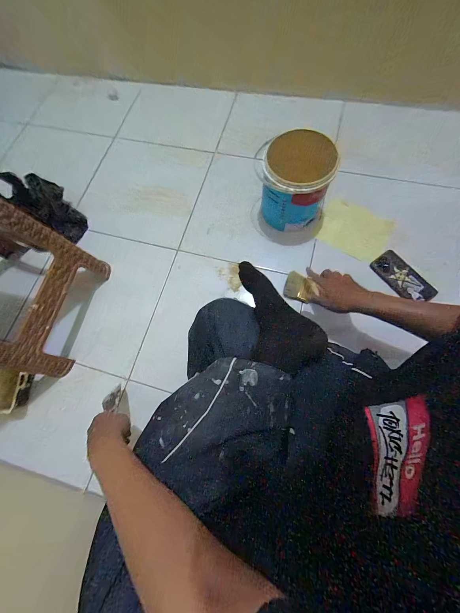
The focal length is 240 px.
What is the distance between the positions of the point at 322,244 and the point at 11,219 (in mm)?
756

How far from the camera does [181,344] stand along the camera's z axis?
67.4 cm

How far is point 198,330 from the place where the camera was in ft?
1.745

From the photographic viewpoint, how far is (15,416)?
609mm

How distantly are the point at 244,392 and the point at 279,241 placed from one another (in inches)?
19.75

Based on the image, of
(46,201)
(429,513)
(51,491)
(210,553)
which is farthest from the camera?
(46,201)

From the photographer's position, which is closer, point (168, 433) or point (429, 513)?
point (429, 513)

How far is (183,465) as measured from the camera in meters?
0.343

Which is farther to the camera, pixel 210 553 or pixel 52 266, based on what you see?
pixel 52 266

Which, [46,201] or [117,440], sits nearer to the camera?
[117,440]

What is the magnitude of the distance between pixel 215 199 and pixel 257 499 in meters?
0.767

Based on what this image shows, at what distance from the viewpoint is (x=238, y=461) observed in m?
0.330

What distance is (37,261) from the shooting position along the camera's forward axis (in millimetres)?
760

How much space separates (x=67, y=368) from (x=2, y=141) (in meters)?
1.119

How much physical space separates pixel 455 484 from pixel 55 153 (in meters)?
1.618

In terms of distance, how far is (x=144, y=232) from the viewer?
766 mm

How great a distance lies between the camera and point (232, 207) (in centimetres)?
77.0

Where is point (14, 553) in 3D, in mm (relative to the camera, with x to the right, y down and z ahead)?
(-404, 464, 445)

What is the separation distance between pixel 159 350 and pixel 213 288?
0.765 feet

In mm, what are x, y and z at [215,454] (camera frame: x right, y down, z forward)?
(-20, 214, 343)

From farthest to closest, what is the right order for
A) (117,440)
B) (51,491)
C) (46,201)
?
(46,201) → (51,491) → (117,440)

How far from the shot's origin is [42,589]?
1.349 feet

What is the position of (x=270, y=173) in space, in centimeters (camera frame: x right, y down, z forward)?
(10.0, -32.4, 57.7)
